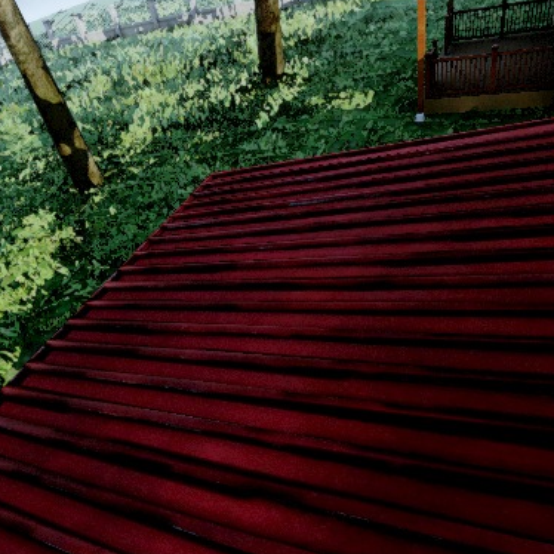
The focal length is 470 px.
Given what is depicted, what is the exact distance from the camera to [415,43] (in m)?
18.2

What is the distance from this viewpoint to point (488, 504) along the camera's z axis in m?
1.27

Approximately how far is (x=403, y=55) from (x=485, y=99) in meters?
6.19

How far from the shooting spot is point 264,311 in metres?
2.27

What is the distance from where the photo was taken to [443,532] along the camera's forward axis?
123 cm

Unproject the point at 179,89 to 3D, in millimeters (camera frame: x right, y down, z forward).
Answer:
(-4013, -7618, 19462)

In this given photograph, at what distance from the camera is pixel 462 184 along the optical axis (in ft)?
8.67

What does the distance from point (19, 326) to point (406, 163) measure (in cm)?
766

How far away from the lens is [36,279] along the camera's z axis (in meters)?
9.58

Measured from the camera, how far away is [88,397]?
6.98ft

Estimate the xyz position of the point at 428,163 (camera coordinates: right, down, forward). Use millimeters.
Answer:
(908, -680, 2978)

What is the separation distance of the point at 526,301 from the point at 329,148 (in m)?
10.8

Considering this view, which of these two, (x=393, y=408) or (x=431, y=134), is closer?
(x=393, y=408)

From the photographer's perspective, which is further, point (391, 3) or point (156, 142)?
point (391, 3)

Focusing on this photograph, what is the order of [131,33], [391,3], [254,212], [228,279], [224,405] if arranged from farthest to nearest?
1. [131,33]
2. [391,3]
3. [254,212]
4. [228,279]
5. [224,405]

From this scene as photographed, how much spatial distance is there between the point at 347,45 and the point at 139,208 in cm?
1309

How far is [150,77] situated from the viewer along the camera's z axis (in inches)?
841

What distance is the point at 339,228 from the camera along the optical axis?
269 cm

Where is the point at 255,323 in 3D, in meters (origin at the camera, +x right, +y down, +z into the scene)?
(-0.11, 0.22, 2.21)

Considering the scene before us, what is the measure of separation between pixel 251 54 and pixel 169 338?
2156cm

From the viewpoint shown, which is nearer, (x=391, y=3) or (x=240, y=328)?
(x=240, y=328)

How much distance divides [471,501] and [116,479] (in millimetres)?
1195

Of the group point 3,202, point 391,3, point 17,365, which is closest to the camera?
point 17,365
